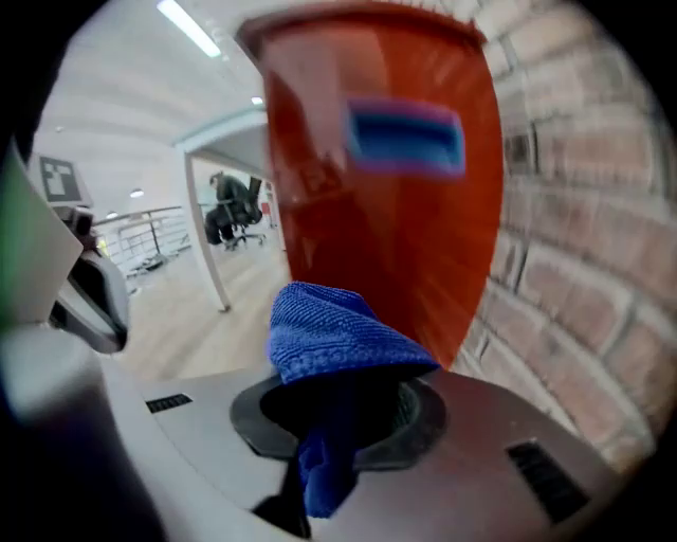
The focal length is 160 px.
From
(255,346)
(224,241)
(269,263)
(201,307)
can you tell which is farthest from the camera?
(224,241)

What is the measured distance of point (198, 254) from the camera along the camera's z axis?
530mm

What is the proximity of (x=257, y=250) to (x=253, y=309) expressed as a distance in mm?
1170

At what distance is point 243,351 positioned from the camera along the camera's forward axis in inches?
16.93

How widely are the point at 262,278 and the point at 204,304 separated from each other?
36.4 centimetres

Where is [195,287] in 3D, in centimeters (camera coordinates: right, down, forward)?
(-97.4, 8.8, 84.4)

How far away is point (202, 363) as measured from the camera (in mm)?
364

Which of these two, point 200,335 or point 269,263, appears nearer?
point 200,335

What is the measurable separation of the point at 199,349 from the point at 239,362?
187 millimetres

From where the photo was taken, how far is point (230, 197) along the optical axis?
155.8cm

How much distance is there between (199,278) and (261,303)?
759 millimetres

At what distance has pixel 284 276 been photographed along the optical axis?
0.95 metres

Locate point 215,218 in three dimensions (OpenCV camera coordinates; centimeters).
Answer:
(-156.5, -68.8, 162.2)

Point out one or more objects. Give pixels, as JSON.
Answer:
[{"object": "cloth", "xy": [332, 338]}]

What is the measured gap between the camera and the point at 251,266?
3.802 feet

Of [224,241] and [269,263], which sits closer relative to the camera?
[269,263]

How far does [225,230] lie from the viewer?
5.890 feet

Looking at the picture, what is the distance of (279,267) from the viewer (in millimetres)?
1109
